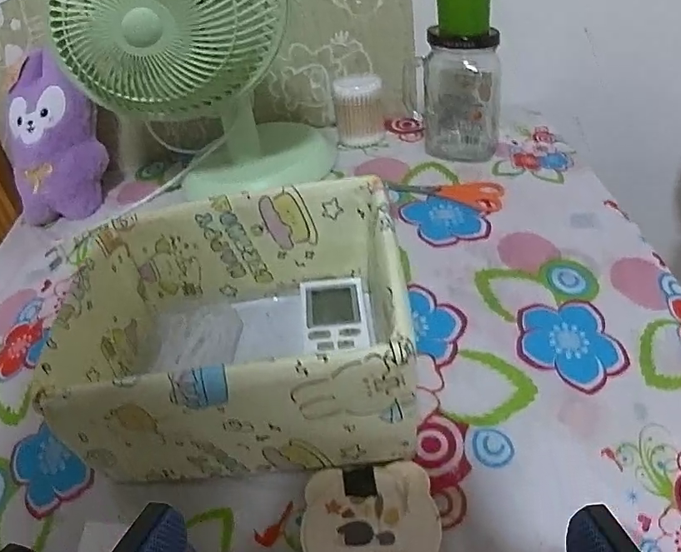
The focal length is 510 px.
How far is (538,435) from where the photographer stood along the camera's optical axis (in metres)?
0.275

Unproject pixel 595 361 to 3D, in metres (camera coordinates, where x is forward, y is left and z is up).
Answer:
(0.310, -0.170, -0.053)

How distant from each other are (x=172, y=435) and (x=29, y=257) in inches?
15.96

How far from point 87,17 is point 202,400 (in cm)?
32.7

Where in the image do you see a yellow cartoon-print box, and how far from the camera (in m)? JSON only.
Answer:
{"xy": [230, 420], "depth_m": 0.233}

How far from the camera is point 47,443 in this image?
317mm

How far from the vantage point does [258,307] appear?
36.6 centimetres

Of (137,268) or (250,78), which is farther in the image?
(250,78)

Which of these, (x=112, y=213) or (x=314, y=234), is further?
(x=112, y=213)

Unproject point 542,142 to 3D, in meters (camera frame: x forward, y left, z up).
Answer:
(0.555, -0.229, 0.163)

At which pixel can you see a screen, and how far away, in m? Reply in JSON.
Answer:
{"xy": [332, 311], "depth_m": 0.336}

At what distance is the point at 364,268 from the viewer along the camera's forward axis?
36.2 cm

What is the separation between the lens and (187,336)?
0.344m

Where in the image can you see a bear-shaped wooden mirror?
(372, 533)

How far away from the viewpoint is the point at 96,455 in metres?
0.255

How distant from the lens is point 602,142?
671 millimetres

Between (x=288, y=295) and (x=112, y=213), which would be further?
(x=112, y=213)

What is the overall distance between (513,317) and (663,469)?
0.149 meters

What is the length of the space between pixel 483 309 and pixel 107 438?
263 mm

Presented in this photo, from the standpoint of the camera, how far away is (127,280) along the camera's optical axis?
1.134 feet
